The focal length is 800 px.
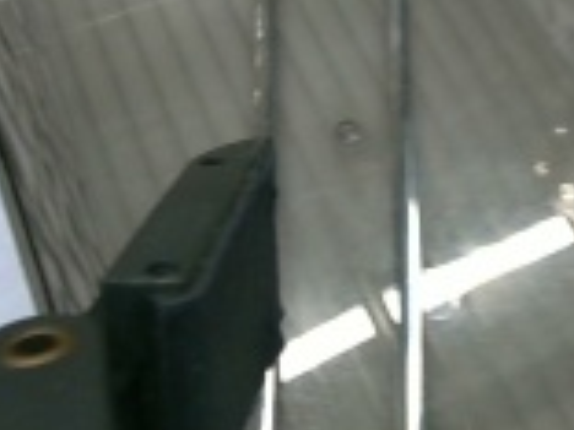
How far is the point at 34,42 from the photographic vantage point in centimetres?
26.1

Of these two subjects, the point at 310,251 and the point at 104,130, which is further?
the point at 104,130

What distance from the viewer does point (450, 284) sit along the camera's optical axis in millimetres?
217

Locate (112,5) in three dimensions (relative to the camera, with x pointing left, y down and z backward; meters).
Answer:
(0.055, -0.068, -0.264)

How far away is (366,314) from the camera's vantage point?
0.22m

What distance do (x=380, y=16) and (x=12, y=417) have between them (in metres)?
0.21

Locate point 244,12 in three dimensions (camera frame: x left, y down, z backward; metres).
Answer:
(0.013, -0.065, -0.258)

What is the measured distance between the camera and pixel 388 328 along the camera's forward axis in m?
0.21

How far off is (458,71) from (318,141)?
0.05 meters

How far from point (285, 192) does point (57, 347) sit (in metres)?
0.16

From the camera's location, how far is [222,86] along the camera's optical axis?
0.25m

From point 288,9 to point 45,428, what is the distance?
211mm

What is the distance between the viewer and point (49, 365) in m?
0.07

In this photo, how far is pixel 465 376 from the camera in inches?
8.14

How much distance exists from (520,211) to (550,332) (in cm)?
3.5

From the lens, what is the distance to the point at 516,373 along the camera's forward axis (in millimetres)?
205

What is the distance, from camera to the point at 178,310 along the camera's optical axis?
0.236 ft

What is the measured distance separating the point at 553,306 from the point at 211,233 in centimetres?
15.3

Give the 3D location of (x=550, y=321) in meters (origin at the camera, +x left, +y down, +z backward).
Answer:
(-0.071, 0.029, -0.210)
